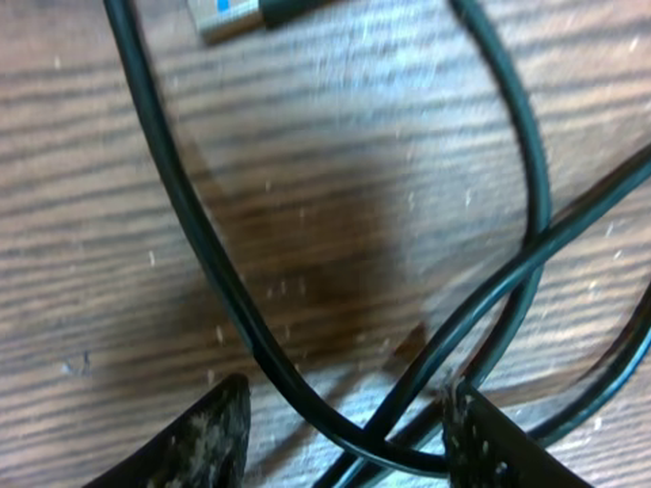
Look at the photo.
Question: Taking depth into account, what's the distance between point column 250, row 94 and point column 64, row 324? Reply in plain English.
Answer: Roughly 6.7 centimetres in a straight line.

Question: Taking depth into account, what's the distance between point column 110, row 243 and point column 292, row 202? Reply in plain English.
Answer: Roughly 4.1 centimetres in a straight line.

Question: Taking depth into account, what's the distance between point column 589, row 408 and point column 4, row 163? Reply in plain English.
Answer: Roughly 14.7 centimetres in a straight line.

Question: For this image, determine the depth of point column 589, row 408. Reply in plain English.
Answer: About 10.7 centimetres from the camera.

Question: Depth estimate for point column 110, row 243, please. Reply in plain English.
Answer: Maybe 10.0 centimetres.

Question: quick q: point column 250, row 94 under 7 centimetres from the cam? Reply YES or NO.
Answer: NO.

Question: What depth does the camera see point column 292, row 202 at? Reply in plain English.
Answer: Looks like 9.8 centimetres.

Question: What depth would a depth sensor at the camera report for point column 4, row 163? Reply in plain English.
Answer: The camera is 9.6 centimetres from point column 4, row 163.

